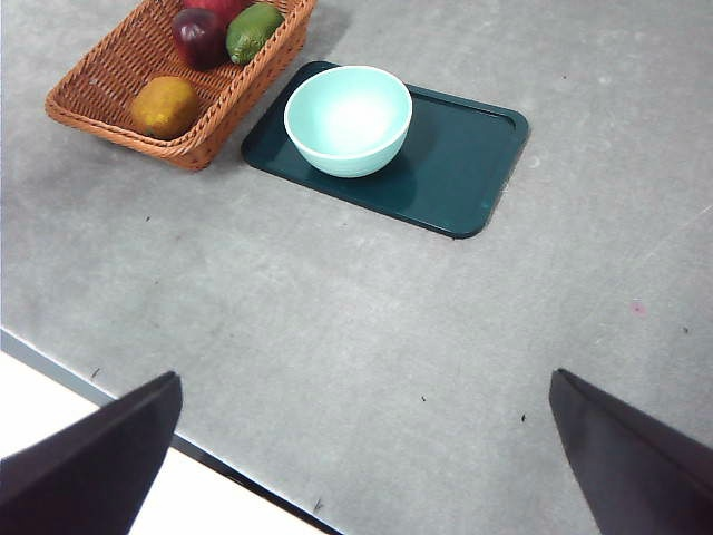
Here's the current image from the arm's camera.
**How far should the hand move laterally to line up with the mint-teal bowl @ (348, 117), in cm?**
1.8 centimeters to the left

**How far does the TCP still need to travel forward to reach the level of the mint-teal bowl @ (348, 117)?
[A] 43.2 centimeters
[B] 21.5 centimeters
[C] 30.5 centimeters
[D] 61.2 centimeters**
A

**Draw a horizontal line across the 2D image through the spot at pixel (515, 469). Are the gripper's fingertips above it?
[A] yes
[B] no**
A

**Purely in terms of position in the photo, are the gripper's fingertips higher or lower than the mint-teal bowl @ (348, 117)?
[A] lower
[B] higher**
A

